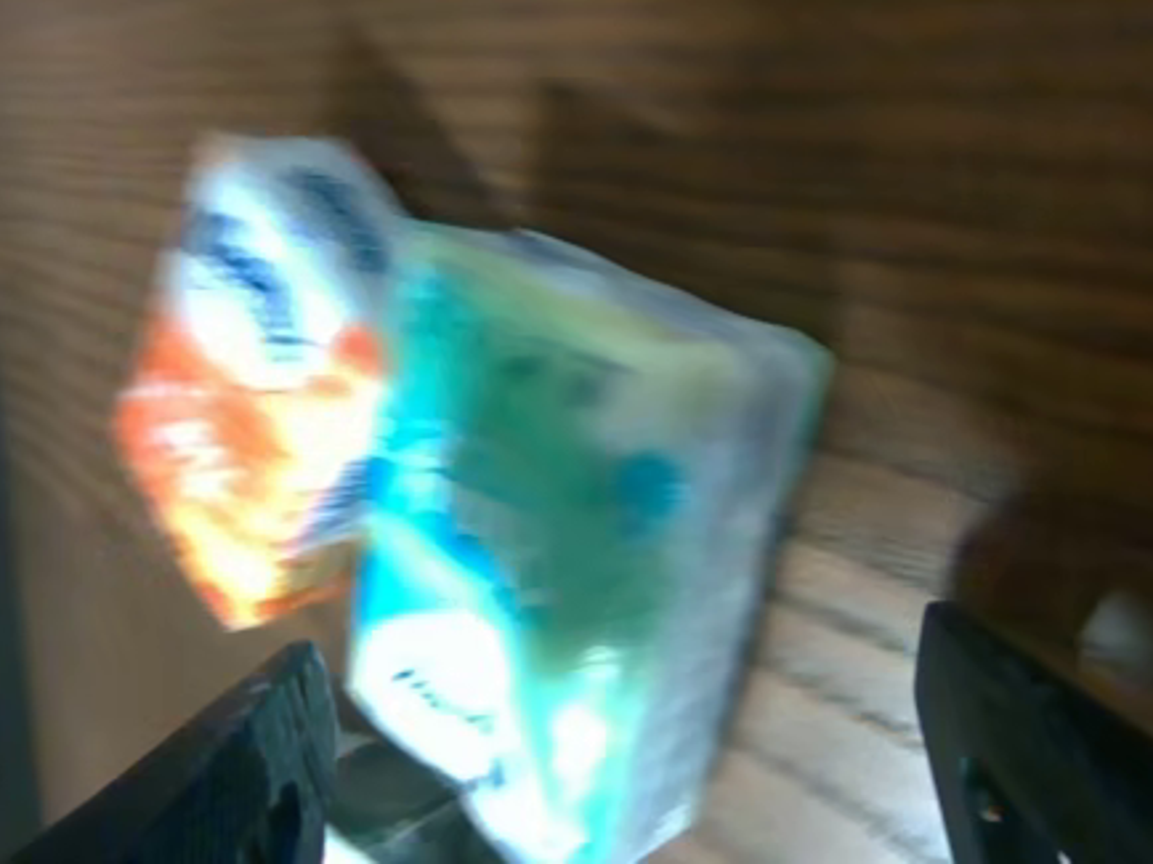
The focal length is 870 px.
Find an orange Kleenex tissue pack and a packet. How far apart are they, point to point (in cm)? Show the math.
Orange Kleenex tissue pack: pixel (248, 402), depth ≈ 13.4 cm
Packet: pixel (601, 408), depth ≈ 8.9 cm
Gap across the image ≈ 5.5 cm
Depth gap = 13.4 - 8.9 = 4.5 cm
Total distance = √(gap across the image² + depth gap²) = √(5.5² + 4.5²) = 7.1 cm
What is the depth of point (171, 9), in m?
0.191
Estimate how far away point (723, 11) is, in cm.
10.7
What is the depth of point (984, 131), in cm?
9.1
